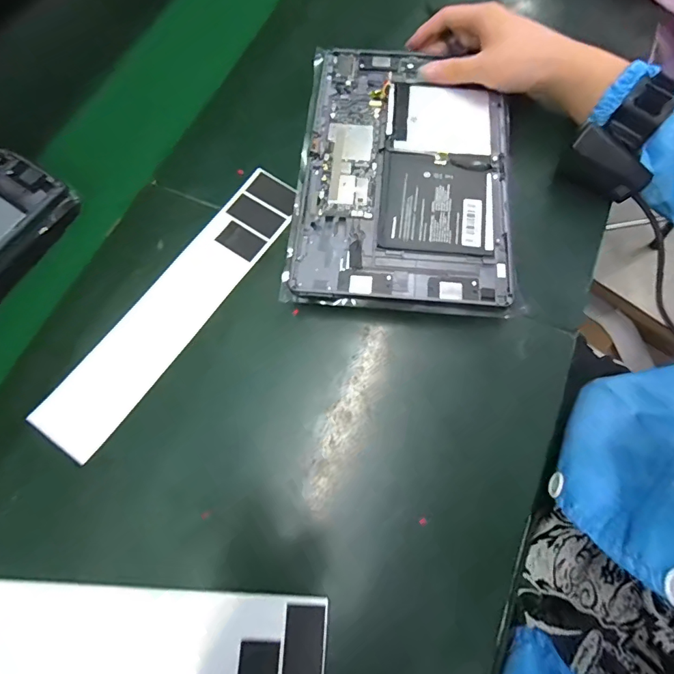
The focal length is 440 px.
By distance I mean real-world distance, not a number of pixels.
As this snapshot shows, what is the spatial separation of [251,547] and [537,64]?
0.444m

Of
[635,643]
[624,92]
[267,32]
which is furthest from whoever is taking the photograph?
[267,32]

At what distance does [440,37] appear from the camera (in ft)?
1.300

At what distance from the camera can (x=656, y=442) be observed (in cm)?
29.1

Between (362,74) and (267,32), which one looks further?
(267,32)

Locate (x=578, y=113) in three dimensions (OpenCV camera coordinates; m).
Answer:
(0.212, -0.197, 0.364)

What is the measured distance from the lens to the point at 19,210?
1.266 feet

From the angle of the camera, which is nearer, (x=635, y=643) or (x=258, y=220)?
(x=635, y=643)

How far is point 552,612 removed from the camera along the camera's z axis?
328 millimetres

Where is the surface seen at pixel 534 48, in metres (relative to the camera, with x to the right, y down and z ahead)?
(0.169, -0.247, 0.353)

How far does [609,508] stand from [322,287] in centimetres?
25.2

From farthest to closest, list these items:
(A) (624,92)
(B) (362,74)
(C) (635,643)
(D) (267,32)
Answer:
(D) (267,32) → (B) (362,74) → (A) (624,92) → (C) (635,643)

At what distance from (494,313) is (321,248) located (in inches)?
5.53

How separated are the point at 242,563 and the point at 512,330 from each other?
0.836ft

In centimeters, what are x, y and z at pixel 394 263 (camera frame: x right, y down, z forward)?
(4.5, -5.7, 33.4)

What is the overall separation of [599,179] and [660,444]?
21.7cm

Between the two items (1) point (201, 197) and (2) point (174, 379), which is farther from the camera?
(1) point (201, 197)

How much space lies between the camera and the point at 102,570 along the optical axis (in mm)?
305

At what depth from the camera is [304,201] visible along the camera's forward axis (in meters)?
0.354

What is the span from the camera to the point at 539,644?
297mm

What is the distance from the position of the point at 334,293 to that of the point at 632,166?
0.881 feet

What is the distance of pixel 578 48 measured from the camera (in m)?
0.341

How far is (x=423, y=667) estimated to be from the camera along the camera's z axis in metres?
0.273
